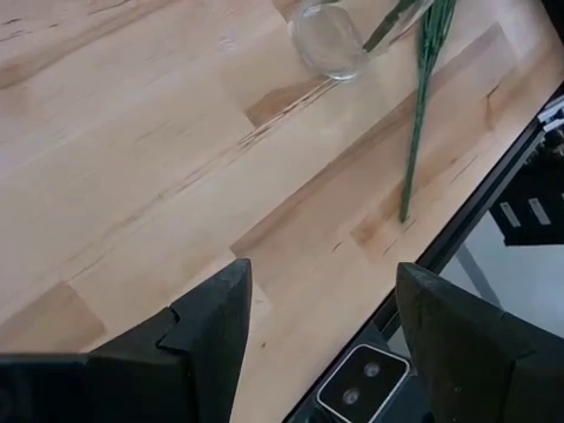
Estimate the distance between the camera and pixel (195, 196). In inches, please. Answer: Seen from the camera, pixel (195, 196) lies at a depth of 8.1 inches.
Estimate the distance between the camera and pixel (561, 284). In inches, please. Answer: Seen from the camera, pixel (561, 284) lies at a depth of 71.2 inches.
Estimate the distance between the camera and pixel (405, 75). In inches, please. Answer: Seen from the camera, pixel (405, 75) lies at a depth of 11.2 inches.
Estimate the distance between the camera and pixel (550, 158). In inches, please. Answer: Seen from the camera, pixel (550, 158) lies at a depth of 18.9 inches.
Estimate the distance between the camera and pixel (319, 103). In inches, please. Answer: Seen from the camera, pixel (319, 103) lies at a depth of 9.7 inches.
Estimate the distance between the camera and pixel (342, 288). In inches, please. Answer: Seen from the camera, pixel (342, 288) lies at a depth of 9.4 inches.
Depth reading at pixel (408, 31)? In inches, please. Answer: Pixel (408, 31) is at a depth of 11.5 inches.
How far is pixel (561, 284) away from pixel (319, 103)? In inches, please. Answer: As the crow flies, pixel (561, 284) to pixel (319, 103) is 83.1 inches.
